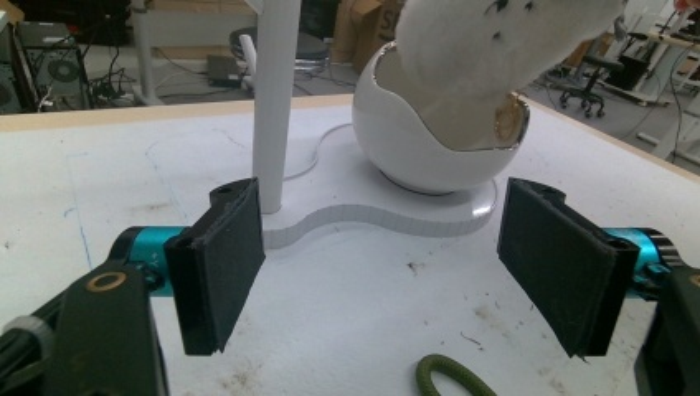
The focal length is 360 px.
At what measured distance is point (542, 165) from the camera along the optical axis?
0.426 meters

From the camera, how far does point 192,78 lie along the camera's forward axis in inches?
84.50

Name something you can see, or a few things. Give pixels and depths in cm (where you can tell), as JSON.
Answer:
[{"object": "bowl", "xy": [413, 141], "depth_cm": 24.4}, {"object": "toy", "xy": [496, 50]}]

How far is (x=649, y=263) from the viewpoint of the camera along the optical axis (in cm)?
7.5

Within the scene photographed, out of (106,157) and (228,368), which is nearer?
(228,368)

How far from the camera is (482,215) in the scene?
0.953 ft

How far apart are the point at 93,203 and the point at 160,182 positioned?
0.044m

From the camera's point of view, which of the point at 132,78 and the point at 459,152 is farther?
the point at 132,78

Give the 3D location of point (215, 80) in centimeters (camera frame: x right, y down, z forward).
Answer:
(-80.7, -70.8, 213.5)

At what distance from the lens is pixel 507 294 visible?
238 mm

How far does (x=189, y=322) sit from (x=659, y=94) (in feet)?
15.737

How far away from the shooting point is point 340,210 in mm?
263

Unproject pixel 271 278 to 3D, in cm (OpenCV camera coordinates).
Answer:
(-4.6, 4.7, 21.1)

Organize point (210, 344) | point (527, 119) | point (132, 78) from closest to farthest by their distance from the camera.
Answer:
point (210, 344) < point (527, 119) < point (132, 78)

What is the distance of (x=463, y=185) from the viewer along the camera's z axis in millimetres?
266

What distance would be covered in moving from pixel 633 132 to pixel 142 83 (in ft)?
11.971

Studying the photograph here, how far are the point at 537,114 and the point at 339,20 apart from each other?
8.534ft

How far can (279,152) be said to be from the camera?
0.714ft
